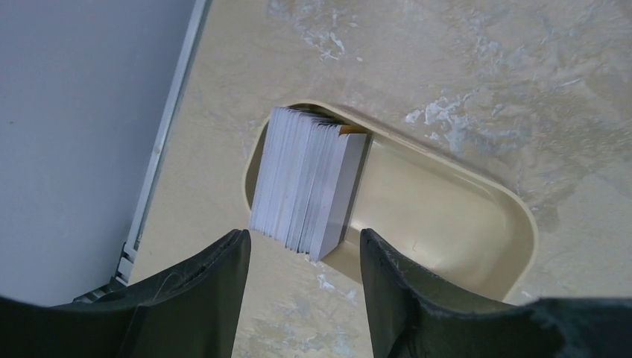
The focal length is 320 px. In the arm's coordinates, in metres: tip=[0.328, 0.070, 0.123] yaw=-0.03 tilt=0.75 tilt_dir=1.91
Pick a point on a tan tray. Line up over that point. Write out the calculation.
Tan tray: at (451, 218)
Where the gripper would land: (339, 207)
Offset right in the picture ≈ 0.071 m
Offset up in the picture ≈ -0.013 m
Picture right, in the arm's axes = (cos(yaw), sin(yaw)) = (cos(-0.03), sin(-0.03)) = (1.000, -0.030)
Picture up, in the arm's axes = (-sin(yaw), cos(yaw)) = (0.030, 1.000)
Move = offset right × picture right + offset up × picture up = 0.071 × (1.000, -0.030) + (-0.013) × (0.030, 1.000) = (0.071, -0.015) m
New position = tip + move = (0.328, 0.070) + (0.071, -0.015) = (0.399, 0.055) m
Distance to move = √(0.071² + (-0.015)²) = 0.073 m
Lined up before the move (within 0.02 m)? 0.073 ≥ 0.02, so no
